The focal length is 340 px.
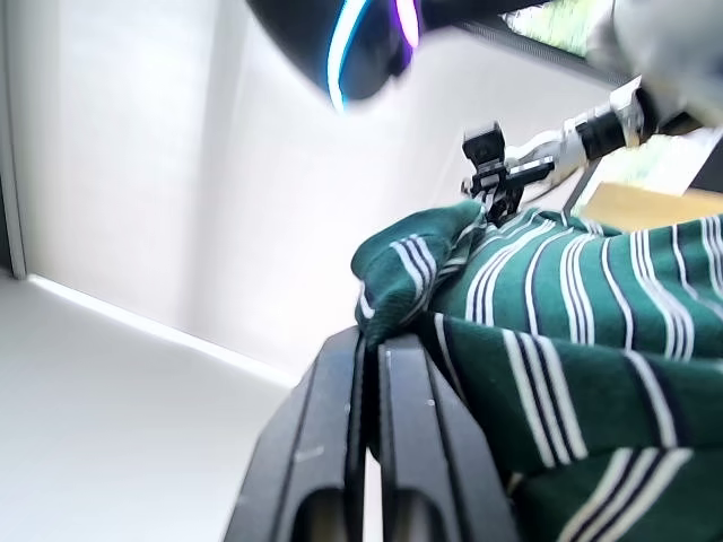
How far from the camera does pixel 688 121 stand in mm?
365

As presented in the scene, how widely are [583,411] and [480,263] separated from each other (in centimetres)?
5.6

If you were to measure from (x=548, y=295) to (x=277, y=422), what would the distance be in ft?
0.261

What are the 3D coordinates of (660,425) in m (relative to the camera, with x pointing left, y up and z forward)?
(-0.053, -0.023, 0.061)

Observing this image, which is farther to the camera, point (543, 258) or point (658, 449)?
point (543, 258)

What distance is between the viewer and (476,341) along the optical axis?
0.260 ft

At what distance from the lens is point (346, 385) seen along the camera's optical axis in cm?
6.7

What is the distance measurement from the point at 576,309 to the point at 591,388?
30 millimetres

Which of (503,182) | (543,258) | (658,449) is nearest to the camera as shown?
(658,449)

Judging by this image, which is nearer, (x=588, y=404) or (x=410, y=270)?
(x=588, y=404)

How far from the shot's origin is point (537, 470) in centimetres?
7.0

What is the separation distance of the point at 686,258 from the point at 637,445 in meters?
0.067

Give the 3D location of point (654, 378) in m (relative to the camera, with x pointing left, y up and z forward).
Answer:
(-0.054, -0.016, 0.064)

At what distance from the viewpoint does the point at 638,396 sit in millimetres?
64

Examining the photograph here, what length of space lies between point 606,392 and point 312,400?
2.26 inches

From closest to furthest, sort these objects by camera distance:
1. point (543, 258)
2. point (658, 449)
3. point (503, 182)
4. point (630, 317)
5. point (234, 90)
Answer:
1. point (658, 449)
2. point (630, 317)
3. point (543, 258)
4. point (503, 182)
5. point (234, 90)

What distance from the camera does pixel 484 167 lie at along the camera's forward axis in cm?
38.0

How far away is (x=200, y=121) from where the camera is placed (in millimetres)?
972

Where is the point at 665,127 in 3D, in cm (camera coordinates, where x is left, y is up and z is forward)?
(-33.6, 18.9, 38.1)

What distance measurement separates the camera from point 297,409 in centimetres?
6.4

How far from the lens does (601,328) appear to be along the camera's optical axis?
0.277ft

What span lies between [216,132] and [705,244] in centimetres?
111.6
